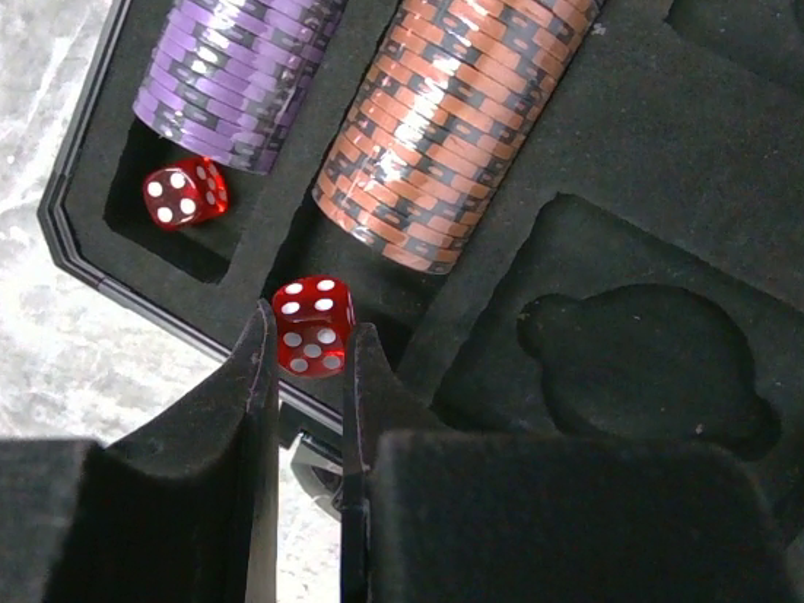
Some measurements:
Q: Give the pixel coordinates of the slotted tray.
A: column 648, row 167
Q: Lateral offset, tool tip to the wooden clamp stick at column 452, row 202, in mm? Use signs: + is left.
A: can't see any wooden clamp stick
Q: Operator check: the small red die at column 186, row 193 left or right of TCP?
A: left
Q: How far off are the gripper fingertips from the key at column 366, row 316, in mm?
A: not in view
